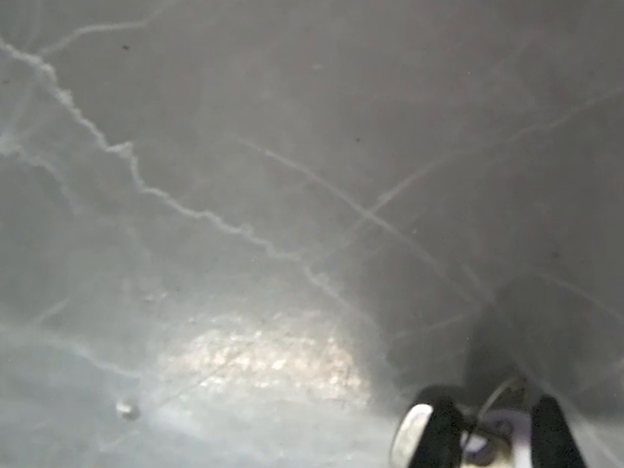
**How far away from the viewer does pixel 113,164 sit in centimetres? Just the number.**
11.1

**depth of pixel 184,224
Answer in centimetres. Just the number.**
11.1

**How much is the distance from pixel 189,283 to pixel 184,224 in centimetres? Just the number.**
1.1

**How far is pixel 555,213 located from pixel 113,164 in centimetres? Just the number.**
8.2

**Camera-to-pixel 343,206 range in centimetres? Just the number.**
10.0

